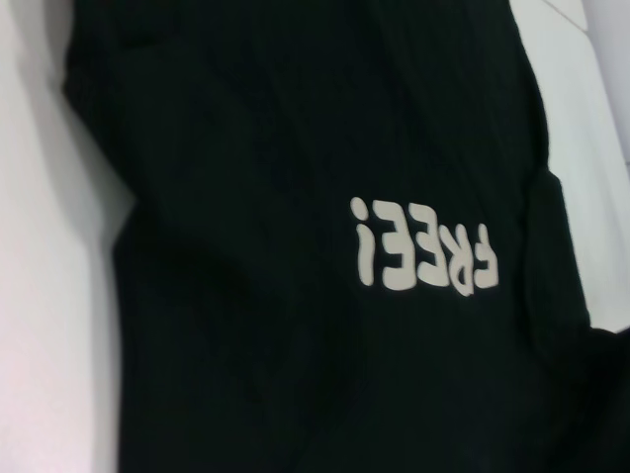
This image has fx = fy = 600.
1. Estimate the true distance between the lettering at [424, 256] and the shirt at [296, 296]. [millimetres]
130
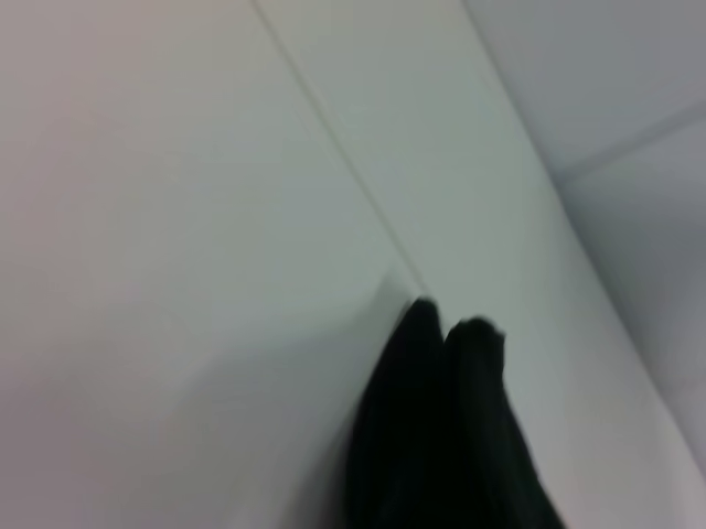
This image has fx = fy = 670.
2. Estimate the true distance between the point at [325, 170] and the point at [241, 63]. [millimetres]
64
